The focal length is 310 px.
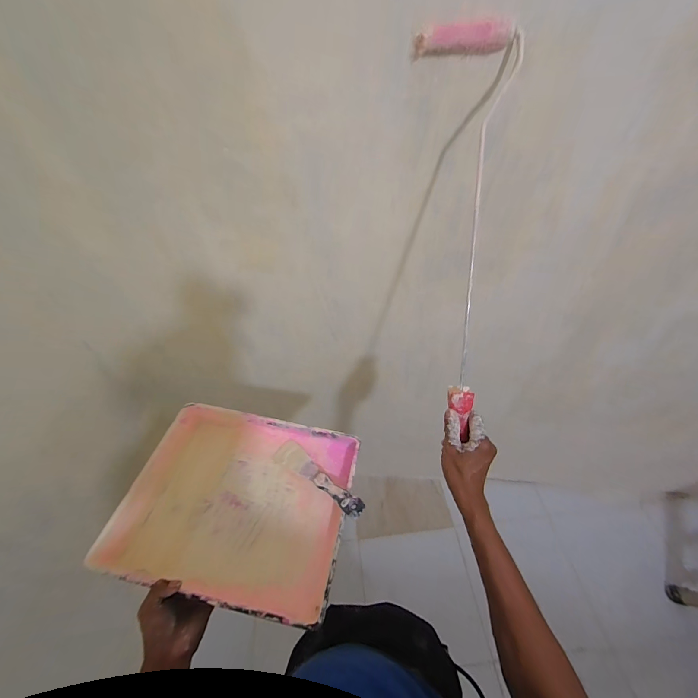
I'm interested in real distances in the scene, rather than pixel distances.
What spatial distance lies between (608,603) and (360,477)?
1.06 metres

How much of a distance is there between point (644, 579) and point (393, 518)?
0.95m

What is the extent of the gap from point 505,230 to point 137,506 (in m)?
0.79

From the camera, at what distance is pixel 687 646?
3.551 feet

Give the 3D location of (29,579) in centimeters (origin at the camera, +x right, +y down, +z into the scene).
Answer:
(-73.3, 52.8, 72.0)

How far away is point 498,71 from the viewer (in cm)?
40.4

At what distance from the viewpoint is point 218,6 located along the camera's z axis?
41.3 centimetres

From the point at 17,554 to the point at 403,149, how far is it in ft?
3.78

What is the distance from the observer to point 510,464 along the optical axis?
1.52 meters

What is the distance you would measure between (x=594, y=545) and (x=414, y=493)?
737 millimetres

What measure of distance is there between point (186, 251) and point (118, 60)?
313 mm

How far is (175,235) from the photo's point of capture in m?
0.67

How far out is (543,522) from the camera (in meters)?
1.39

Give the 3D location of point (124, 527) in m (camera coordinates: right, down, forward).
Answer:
(-0.358, 0.284, 0.501)

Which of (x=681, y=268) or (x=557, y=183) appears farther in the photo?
(x=681, y=268)

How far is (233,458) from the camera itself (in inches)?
23.53

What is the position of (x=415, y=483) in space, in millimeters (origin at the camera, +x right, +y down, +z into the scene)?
(295, 601, 1399)

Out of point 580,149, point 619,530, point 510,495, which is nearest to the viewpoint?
point 580,149

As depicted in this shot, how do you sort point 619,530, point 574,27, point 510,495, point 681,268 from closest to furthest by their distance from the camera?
point 574,27
point 681,268
point 619,530
point 510,495

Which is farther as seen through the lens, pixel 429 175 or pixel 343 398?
pixel 343 398

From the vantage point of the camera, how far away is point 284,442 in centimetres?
61.6

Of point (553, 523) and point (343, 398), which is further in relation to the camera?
point (553, 523)

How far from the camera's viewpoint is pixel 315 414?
1053 mm
